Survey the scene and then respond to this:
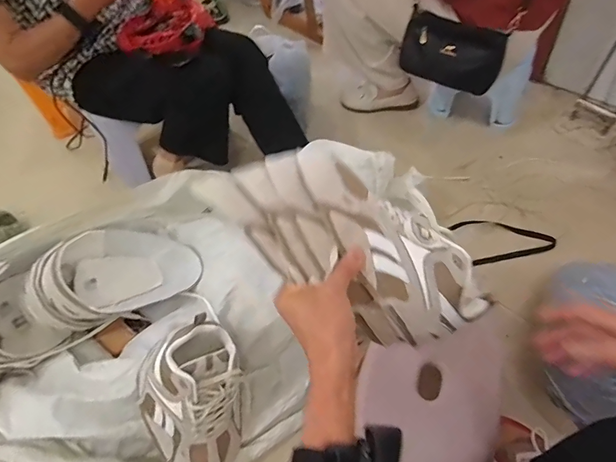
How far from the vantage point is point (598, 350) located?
0.338 meters

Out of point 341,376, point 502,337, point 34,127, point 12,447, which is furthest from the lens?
point 34,127

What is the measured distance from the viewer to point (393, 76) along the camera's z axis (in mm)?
1098

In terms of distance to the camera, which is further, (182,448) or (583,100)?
(583,100)

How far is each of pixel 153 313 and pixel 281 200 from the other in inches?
20.05

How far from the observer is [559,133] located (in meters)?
1.064

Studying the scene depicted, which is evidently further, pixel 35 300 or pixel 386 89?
pixel 386 89

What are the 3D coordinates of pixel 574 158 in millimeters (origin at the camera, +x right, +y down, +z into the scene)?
(747, -204, 1017)

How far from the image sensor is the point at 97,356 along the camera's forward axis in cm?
73.0

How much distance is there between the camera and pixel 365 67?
1121mm

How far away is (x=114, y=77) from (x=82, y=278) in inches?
19.55

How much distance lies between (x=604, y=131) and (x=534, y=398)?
2.587 feet

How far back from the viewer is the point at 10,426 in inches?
24.27

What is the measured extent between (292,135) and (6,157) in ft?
5.335

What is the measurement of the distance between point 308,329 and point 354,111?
1.013m

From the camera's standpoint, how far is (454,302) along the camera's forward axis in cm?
38.8

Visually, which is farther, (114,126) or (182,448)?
(114,126)

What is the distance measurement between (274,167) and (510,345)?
59.6 cm

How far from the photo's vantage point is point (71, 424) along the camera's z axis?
633 mm

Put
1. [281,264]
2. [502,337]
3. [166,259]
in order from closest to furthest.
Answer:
1. [281,264]
2. [502,337]
3. [166,259]

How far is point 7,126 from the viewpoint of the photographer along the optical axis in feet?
6.246

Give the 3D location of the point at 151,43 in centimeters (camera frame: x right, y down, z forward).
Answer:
(-32.7, -40.0, 83.9)

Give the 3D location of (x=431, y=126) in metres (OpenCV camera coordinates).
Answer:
(0.375, -0.317, 1.136)
